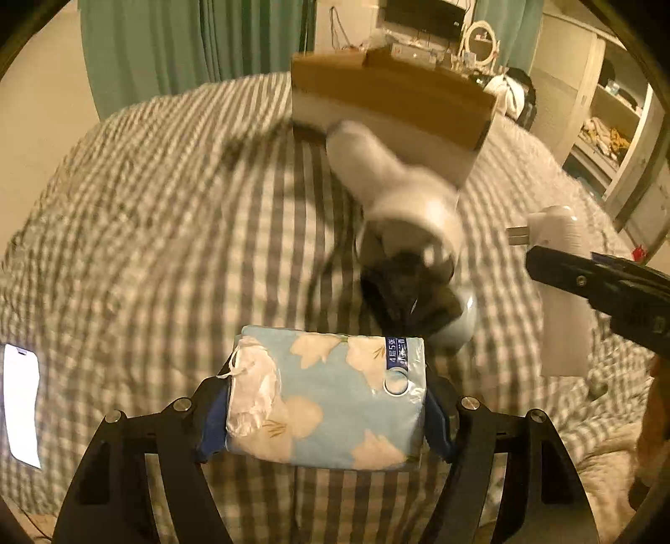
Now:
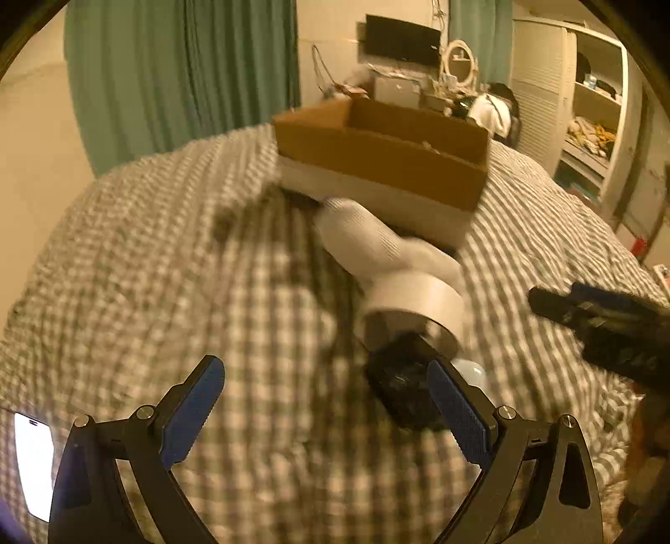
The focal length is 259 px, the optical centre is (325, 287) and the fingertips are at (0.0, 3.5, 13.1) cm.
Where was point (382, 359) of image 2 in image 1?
[377, 274]
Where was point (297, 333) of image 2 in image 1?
[297, 240]
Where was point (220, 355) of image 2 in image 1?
[222, 253]
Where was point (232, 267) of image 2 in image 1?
[239, 184]
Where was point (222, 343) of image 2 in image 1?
[225, 243]
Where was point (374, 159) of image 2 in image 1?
[384, 94]
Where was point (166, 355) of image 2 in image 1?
[166, 260]
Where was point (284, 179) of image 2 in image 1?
[295, 114]
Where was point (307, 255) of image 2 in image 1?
[313, 178]
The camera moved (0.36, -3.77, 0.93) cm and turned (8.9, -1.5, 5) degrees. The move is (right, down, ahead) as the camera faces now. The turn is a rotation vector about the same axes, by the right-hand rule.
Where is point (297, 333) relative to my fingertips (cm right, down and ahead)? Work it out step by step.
In image 1: (297, 240)
Lens distortion: small
Without the rotation = (297, 240) rotated by (-8.9, 1.5, -5) degrees = (302, 283)
Shift in y = 283 - 333 = -50 px
Pixels from centre = 283 - 287 = -4 px
Depth = (focal length * move down - pixels from centre * move ahead) / shift = (259 * (-3.77) - (-4) * 0.93) / (-50) = (-976.43 - (-3.72)) / (-50) = -972.71 / (-50) = 19.5 cm
Right of the camera ~ -2.1 cm
Down from the camera ~ 3.6 cm
Offset = (right, down, depth) - fingertips = (-2.1, 3.6, 19.5) - (0.0, 3.5, 13.1) = (-2.1, 0.1, 6.4) cm
Between the fingers? no
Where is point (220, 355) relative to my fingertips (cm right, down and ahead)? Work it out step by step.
In image 1: (222, 253)
Lens distortion: too large to triangulate
Depth ~ 16.2 cm
Right of the camera ~ -7.1 cm
Down from the camera ~ 4.6 cm
Offset = (right, down, depth) - fingertips = (-7.1, 4.6, 16.2) - (0.0, 3.5, 13.1) = (-7.1, 1.1, 3.1) cm
Between the fingers? no
